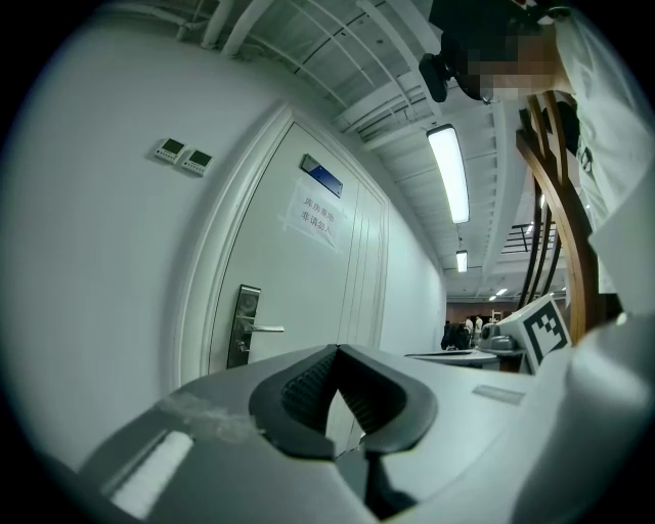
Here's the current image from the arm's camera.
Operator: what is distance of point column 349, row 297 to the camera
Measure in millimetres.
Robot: 858 millimetres.
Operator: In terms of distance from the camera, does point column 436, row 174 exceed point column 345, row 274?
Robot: Yes.
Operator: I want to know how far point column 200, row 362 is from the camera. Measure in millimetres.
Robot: 351 millimetres.
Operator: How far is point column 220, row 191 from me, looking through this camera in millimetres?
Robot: 419 millimetres.
